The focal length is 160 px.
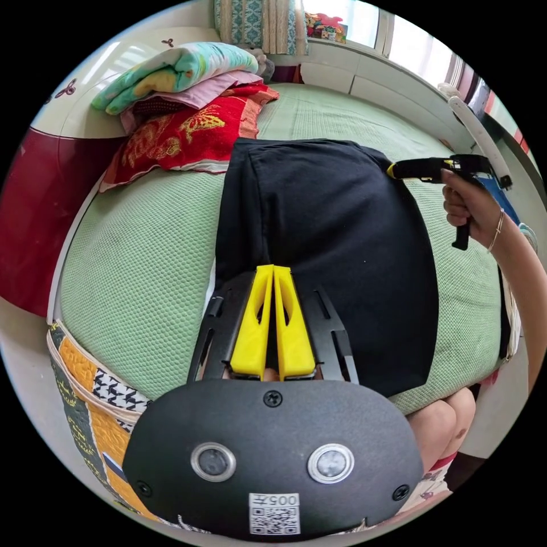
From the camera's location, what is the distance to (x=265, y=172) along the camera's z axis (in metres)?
0.167

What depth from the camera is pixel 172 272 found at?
200 millimetres

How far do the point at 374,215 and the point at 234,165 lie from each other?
19.5cm

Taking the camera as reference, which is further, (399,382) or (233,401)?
(399,382)

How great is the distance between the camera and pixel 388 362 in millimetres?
148

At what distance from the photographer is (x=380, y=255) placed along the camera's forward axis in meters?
0.156

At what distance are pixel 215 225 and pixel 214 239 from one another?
0.025 m

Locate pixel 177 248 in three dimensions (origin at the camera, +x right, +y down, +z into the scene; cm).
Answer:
(-14.9, -4.3, 21.2)

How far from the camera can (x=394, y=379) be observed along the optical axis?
147mm

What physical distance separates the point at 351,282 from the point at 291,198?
0.109 meters

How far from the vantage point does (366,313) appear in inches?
5.66

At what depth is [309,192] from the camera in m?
0.166

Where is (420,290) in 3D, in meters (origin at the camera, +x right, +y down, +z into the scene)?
(0.183, 0.017, 0.154)

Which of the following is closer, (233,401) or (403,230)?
(233,401)

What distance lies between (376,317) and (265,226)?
14.8cm

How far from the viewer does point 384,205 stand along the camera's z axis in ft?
0.553

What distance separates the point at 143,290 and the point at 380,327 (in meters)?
0.314

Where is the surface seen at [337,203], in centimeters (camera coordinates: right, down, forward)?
(7.0, -8.4, 16.5)

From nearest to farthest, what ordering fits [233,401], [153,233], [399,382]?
1. [233,401]
2. [399,382]
3. [153,233]

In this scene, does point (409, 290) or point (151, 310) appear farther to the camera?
point (151, 310)

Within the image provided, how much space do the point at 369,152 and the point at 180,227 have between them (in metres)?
0.337

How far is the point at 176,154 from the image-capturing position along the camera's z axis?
249mm

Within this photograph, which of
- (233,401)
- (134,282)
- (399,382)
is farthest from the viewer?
(134,282)
